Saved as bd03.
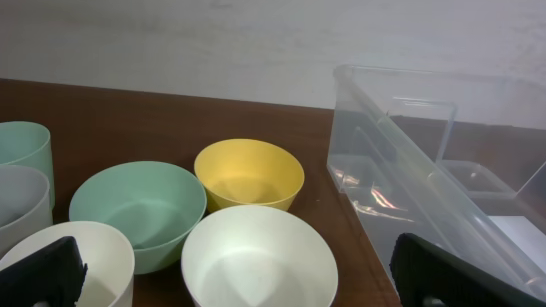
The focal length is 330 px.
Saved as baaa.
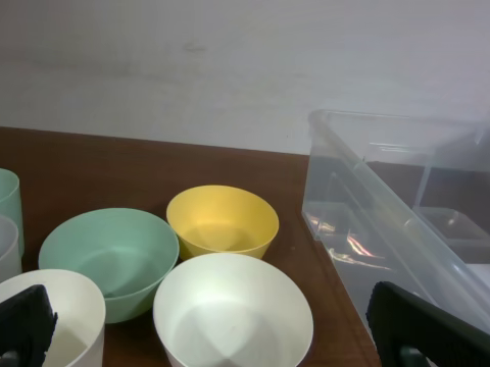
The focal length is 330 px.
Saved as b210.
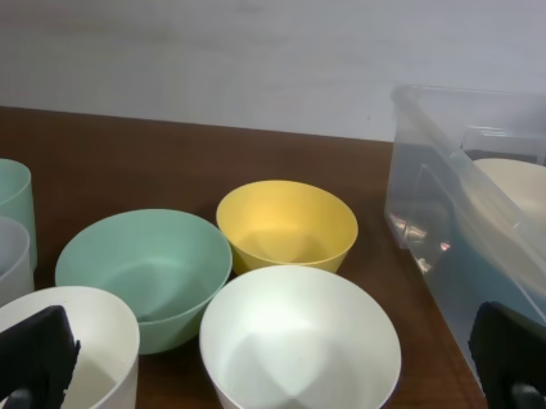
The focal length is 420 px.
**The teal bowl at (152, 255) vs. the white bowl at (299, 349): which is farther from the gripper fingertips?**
teal bowl

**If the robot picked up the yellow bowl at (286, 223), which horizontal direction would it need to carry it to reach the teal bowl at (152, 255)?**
left

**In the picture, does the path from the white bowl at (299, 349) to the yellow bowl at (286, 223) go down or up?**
up

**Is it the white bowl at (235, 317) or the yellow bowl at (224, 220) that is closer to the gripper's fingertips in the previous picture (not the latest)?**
white bowl

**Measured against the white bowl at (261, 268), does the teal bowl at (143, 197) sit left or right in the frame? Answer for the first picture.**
left

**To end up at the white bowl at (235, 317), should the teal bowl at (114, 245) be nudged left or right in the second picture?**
right

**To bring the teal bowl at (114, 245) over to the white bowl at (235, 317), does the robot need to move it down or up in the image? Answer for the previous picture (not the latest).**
down

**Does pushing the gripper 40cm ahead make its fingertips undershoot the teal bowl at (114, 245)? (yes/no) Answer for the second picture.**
No

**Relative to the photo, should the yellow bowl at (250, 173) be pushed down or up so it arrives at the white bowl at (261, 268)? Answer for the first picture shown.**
down

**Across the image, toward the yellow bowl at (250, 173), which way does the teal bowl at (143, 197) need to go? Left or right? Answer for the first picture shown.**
right

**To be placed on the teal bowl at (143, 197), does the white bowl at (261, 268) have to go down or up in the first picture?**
up

